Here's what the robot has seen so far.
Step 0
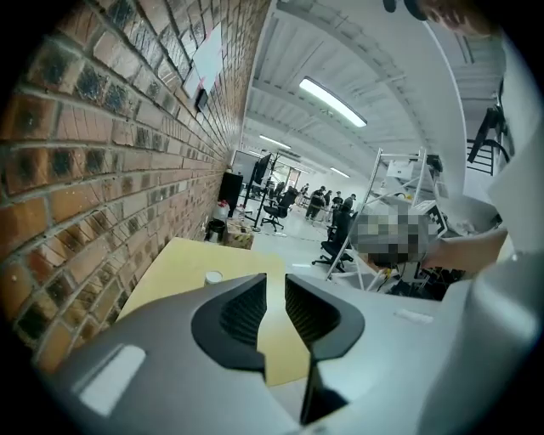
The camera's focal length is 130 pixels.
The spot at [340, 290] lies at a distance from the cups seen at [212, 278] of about 0.4 m.
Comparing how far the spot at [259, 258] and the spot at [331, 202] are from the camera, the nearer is the spot at [259, 258].
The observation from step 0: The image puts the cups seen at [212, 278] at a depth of 0.3 m.
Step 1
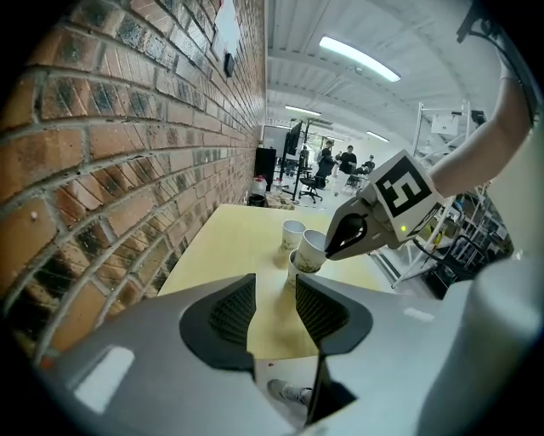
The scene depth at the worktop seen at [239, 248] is 0.4 m.
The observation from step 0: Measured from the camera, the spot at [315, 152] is 4.2 m away.
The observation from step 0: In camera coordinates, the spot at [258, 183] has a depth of 2.7 m.
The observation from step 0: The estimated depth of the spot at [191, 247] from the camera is 0.6 m.
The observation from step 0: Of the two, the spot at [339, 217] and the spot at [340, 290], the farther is the spot at [339, 217].
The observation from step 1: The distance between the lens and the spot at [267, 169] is 2.6 m.
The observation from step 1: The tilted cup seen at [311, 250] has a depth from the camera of 0.2 m.
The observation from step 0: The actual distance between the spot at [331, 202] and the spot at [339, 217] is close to 1.8 m.
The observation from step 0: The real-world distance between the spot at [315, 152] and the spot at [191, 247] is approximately 4.7 m.
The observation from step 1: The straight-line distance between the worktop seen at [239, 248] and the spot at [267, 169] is 2.4 m.
